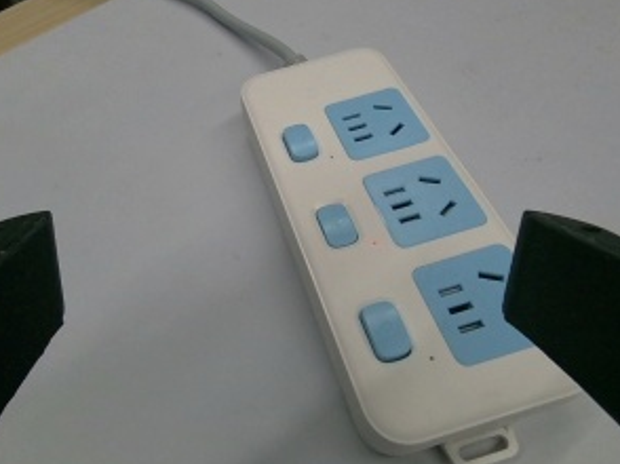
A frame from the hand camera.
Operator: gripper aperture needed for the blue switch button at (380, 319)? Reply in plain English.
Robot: To fit around the blue switch button at (380, 319), the fingers should spread 1.2 cm.
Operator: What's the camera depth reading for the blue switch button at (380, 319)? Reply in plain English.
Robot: From where the picture was taken, the blue switch button at (380, 319) is about 14.4 cm away.
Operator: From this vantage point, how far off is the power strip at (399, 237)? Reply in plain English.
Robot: The camera is separated from the power strip at (399, 237) by 16.1 cm.
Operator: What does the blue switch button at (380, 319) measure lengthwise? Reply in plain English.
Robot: Physically, the blue switch button at (380, 319) is about 1.8 cm in length.
